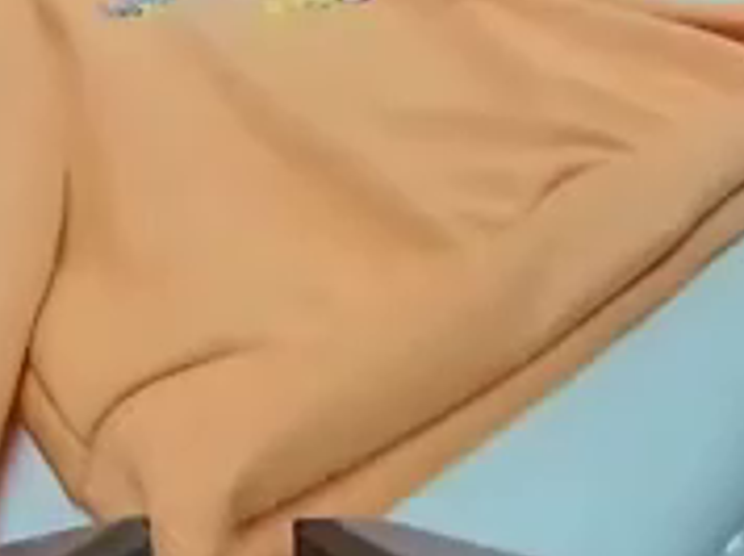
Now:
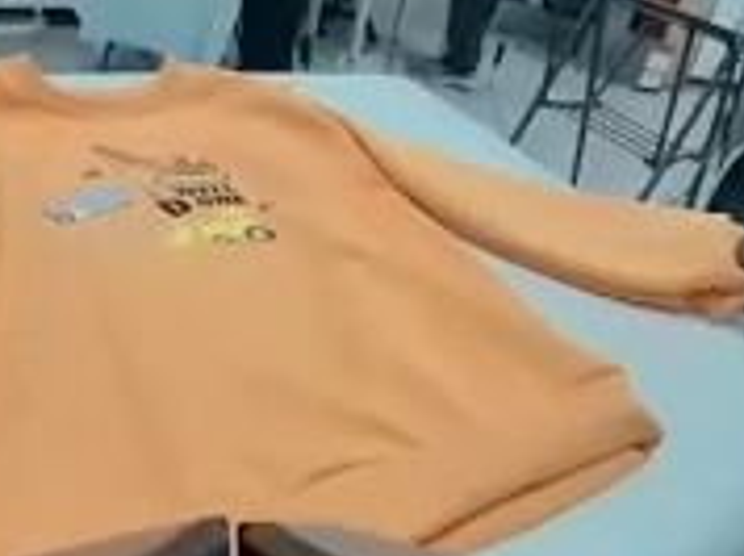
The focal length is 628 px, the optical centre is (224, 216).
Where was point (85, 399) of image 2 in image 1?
[238, 163]
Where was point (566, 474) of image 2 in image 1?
out of view
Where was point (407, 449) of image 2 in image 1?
[620, 156]
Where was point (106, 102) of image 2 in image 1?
out of view
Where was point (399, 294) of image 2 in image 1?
[531, 27]
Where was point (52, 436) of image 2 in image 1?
[216, 206]
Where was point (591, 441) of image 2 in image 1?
out of view
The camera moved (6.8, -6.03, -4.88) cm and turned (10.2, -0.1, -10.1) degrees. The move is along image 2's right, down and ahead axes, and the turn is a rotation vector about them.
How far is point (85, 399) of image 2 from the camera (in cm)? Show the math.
In image 1: (238, 163)
Lens distortion: small
Corrected for the turn = (238, 163) rotated by (-10.2, 0.1, 10.1) degrees = (238, 278)
Shift in x = 238 − 85 = 153 px
Pixels from centre = 238 − 224 = 14 px
Depth = (focal length × move right − pixels from centre × move ahead) ÷ shift = (628 × 6.8 − 14 × (-4.88)) ÷ 153 = (4270.4 − (-68.32)) ÷ 153 = 4338.72 ÷ 153 = 28.4 cm
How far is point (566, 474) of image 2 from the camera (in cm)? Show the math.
In image 1: out of view, so can't triangulate
Depth ≈ 26.2 cm
